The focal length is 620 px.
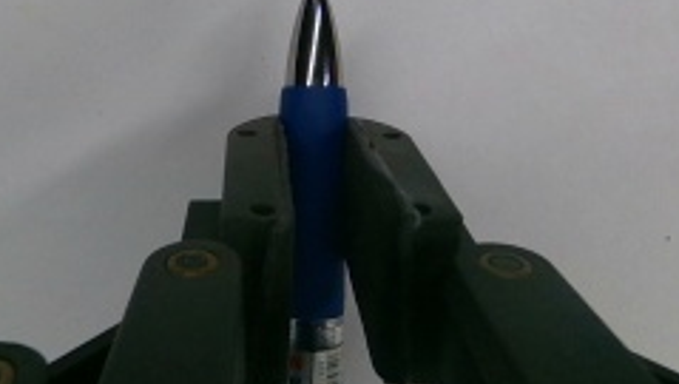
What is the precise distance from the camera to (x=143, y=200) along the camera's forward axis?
117 millimetres

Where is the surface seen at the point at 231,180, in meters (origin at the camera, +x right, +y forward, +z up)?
(-0.014, 0.079, 0.001)

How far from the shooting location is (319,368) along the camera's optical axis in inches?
3.63

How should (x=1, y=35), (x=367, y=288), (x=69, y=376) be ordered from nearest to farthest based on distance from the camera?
(x=69, y=376) → (x=367, y=288) → (x=1, y=35)

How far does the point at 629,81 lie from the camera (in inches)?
5.39

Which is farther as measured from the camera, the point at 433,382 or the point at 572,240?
the point at 572,240

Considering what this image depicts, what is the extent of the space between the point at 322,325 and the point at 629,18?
9.6cm

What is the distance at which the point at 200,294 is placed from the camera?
6.3 cm

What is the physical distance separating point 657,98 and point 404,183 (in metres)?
0.087

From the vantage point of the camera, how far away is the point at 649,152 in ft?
0.455

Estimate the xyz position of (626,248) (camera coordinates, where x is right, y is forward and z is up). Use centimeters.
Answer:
(6.0, 13.8, -1.2)

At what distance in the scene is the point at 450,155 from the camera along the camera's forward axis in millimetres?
129

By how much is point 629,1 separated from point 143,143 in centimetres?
10.6

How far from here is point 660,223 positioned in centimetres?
14.0

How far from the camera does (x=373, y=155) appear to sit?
84 millimetres

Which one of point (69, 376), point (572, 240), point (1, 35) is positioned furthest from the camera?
point (572, 240)

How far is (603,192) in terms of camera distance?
0.137 meters

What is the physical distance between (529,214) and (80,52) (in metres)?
0.096

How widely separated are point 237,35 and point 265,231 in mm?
61

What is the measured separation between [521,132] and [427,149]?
21 millimetres

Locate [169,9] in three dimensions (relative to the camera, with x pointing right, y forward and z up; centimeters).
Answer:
(-3.3, 11.6, 3.5)

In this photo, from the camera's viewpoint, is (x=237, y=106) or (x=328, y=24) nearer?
(x=328, y=24)

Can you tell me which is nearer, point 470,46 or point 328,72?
point 328,72
